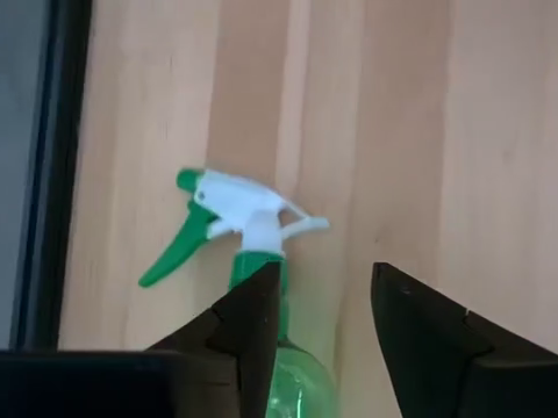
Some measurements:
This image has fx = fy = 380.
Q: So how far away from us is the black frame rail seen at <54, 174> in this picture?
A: 25.9cm
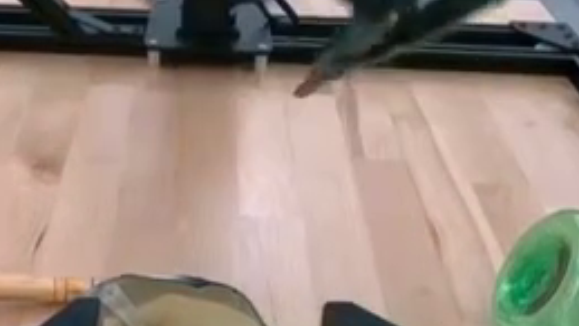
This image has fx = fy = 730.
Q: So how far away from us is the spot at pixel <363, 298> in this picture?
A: 49.1cm
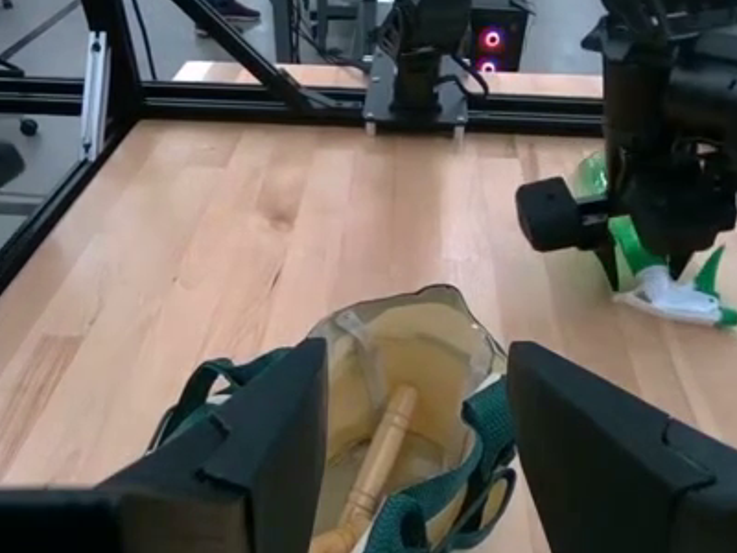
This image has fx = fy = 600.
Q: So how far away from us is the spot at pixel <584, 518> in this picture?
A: 7.8cm
